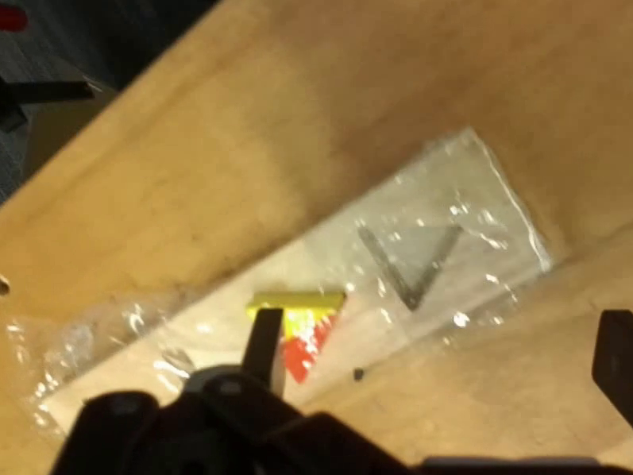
**So how far away from us is the surface at x=432, y=293 in this picture?**
20.5 centimeters

**Estimate, in the real 3D scene, the distance from the surface at x=402, y=121 to the surface at x=229, y=361.**
11.4 centimeters

**Depth check: which is nearer the camera, the surface at x=229, y=361 or the surface at x=579, y=30?**
the surface at x=579, y=30

